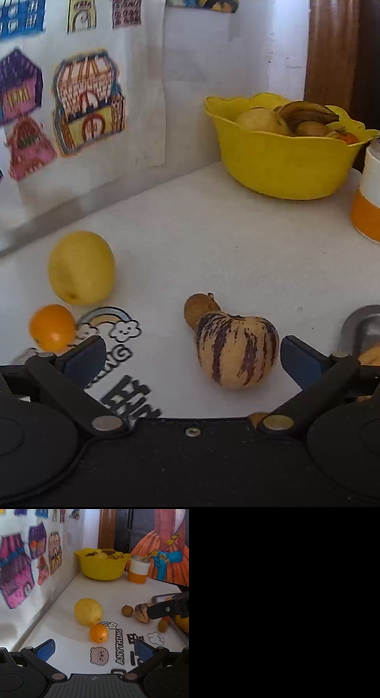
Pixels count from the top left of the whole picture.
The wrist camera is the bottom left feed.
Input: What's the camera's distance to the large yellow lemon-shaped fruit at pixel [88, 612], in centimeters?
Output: It's roughly 22.6cm from the lens.
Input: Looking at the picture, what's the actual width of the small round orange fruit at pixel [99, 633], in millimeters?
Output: Looks like 33mm.
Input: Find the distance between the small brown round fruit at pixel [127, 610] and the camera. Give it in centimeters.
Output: The depth is 28.2cm.
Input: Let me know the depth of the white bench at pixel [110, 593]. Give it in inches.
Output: Somewhere near 14.9in.
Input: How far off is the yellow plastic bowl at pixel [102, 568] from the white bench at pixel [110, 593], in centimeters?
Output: approx 9.0cm
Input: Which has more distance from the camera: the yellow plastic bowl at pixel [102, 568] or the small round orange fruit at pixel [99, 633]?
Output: The yellow plastic bowl is further.
